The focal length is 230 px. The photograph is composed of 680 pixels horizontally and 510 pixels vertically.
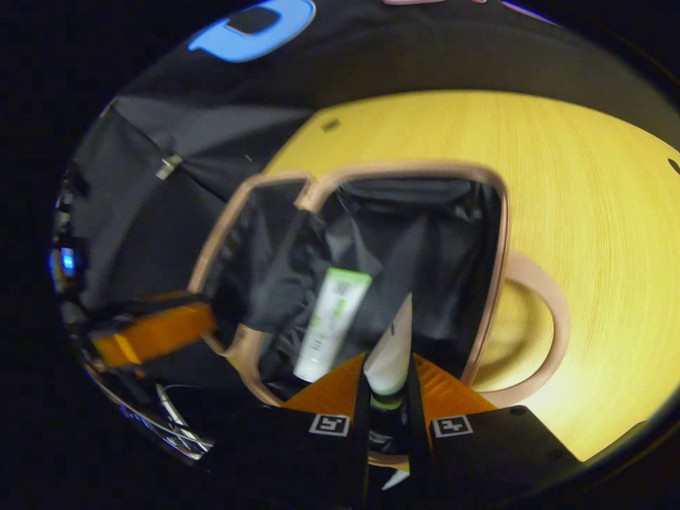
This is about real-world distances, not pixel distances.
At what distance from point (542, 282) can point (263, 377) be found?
29.4 cm

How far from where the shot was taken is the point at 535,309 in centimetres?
14.7

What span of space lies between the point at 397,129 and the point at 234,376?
127.2 cm

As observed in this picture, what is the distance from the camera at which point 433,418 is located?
0.059 m

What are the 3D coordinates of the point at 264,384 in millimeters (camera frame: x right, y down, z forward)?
(-92, 157, 203)

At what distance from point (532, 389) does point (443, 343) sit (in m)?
0.095

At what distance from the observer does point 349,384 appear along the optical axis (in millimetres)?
96

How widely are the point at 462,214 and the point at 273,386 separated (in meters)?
0.297

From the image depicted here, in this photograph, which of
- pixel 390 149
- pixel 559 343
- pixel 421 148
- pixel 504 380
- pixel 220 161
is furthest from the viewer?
pixel 220 161

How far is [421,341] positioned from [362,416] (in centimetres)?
13.8

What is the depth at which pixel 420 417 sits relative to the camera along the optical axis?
0.061m

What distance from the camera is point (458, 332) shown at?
16.3cm

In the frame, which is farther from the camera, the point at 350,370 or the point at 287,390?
the point at 287,390

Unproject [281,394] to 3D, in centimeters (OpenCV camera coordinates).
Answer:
(-6.9, 15.9, 18.6)

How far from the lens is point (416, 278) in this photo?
0.730 feet

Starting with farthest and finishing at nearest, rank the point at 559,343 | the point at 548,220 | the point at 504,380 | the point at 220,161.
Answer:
the point at 220,161, the point at 548,220, the point at 504,380, the point at 559,343

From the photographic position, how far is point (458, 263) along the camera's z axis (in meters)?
0.198

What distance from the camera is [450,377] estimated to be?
0.299ft

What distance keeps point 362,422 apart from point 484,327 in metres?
0.102

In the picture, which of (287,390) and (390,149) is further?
(390,149)

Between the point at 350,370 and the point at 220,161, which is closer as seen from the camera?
the point at 350,370

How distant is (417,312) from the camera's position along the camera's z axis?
0.203 m

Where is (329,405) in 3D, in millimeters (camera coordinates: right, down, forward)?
(-8, 71, 76)
